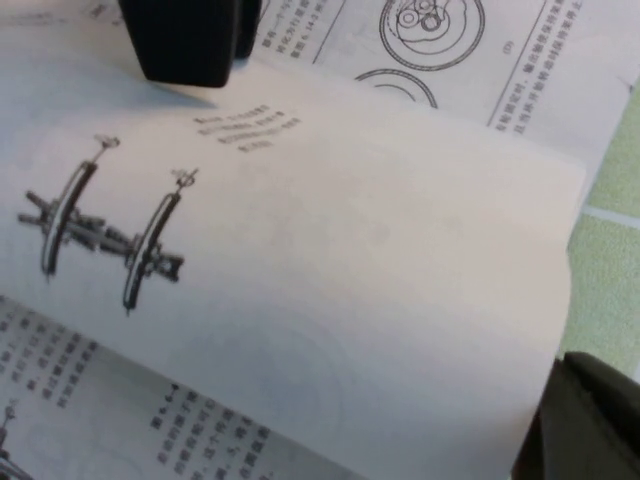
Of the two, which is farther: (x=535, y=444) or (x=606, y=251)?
(x=606, y=251)

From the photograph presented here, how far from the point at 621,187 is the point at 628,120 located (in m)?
0.024

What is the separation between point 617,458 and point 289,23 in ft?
0.601

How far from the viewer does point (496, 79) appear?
20.1 cm

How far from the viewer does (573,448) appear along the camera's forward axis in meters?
0.079

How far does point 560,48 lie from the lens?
201 millimetres

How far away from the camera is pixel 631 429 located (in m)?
0.084

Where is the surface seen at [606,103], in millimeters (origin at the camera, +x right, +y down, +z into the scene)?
(93, -47, 195)

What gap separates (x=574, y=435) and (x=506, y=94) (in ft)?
0.465

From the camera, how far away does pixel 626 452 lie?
0.078 meters

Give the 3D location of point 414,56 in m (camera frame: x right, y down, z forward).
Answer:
(0.034, -0.066, 0.207)

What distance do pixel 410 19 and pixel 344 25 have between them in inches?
0.91

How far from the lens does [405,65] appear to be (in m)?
0.206

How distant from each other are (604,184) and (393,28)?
0.089 m

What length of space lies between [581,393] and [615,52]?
0.148 metres

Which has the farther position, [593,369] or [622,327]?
[622,327]

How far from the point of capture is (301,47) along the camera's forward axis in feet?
0.702

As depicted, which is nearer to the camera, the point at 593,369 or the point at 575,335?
the point at 593,369

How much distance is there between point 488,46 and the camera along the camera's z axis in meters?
0.205

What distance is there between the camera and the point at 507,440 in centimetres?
10.1

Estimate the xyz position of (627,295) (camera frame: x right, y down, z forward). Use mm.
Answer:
(99, 15, 195)
